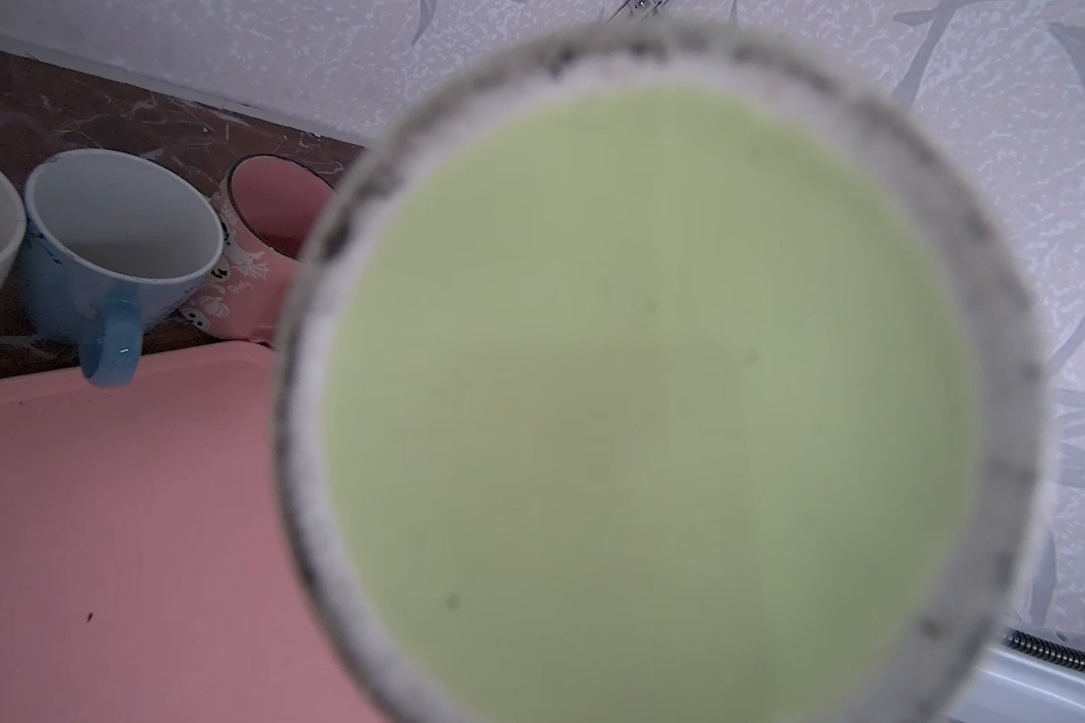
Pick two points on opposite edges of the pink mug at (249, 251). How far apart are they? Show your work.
Physical size ≈ 13.6 cm
Endpoints: (215, 336), (287, 158)
Size in the image = √((287 − 215)² + (336 − 158)²) = 192 px
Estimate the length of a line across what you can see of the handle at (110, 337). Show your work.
Physical size ≈ 4.4 cm
Endpoints: (110, 299), (110, 386)
Size in the image = 386 − 299 = 87 px
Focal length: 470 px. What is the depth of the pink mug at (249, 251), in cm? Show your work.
Depth = focal length × physical size / size in the image = 470 × 13.6 / 192 = 33.3 cm
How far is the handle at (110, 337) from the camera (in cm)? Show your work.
Depth = focal length × physical size / size in the image = 470 × 4.4 / 87 = 23.8 cm
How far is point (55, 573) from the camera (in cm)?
25.1
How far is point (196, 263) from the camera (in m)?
0.294
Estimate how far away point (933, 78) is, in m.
0.553
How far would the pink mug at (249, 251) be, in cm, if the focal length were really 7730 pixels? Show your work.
Depth = focal length × physical size / size in the image = 7730 × 13.6 / 192 = 547.5 cm
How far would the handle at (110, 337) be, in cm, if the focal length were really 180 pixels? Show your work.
Depth = focal length × physical size / size in the image = 180 × 4.4 / 87 = 9.1 cm
